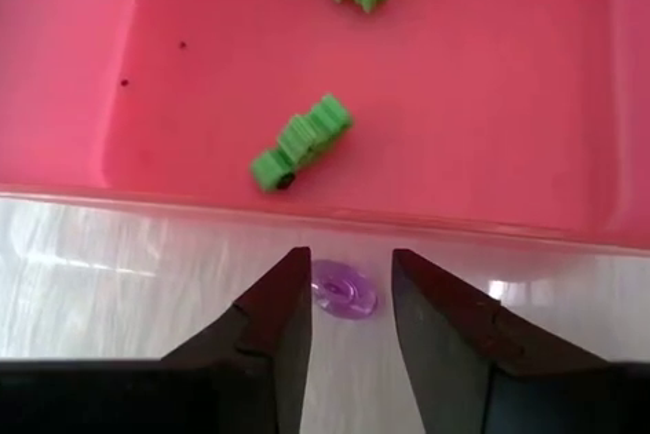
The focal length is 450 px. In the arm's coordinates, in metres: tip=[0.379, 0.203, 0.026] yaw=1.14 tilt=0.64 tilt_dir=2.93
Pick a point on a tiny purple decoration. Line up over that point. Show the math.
Tiny purple decoration: at (343, 291)
Spot straight below the gripper: (360, 276)
Gap right in the picture ≈ -0.005 m
Gap up in the picture ≈ -0.004 m
Picture right, in the arm's axes = (cos(yaw), sin(yaw)) = (cos(1.14), sin(1.14)) = (0.418, 0.909)
Picture up, in the arm's axes = (-sin(yaw), cos(yaw)) = (-0.909, 0.418)
Move = gap right × picture right + gap up × picture up = -0.005 × (0.418, 0.909) + (-0.004) × (-0.909, 0.418) = (0.002, -0.006) m
New position = tip + move = (0.379, 0.203) + (0.002, -0.006) = (0.381, 0.197) m
Distance to move = √(0.002² + (-0.006)²) = 0.006 m
Lined up to begin with (within 0.02 m)? 0.006 < 0.02, so yes
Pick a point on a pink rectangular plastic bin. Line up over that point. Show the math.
Pink rectangular plastic bin: at (95, 66)
Spot straight below the gripper: (360, 276)
Gap right in the picture ≈ -0.084 m
Gap up in the picture ≈ 0.068 m
Picture right, in the arm's axes = (cos(yaw), sin(yaw)) = (cos(1.14), sin(1.14)) = (0.418, 0.909)
Picture up, in the arm's axes = (-sin(yaw), cos(yaw)) = (-0.909, 0.418)
Move = gap right × picture right + gap up × picture up = -0.084 × (0.418, 0.909) + 0.068 × (-0.909, 0.418) = (-0.097, -0.048) m
New position = tip + move = (0.379, 0.203) + (-0.097, -0.048) = (0.282, 0.155) m
Distance to move = √((-0.097)² + (-0.048)²) = 0.108 m
Lined up to begin with (within 0.02 m)? 0.108 ≥ 0.02, so no
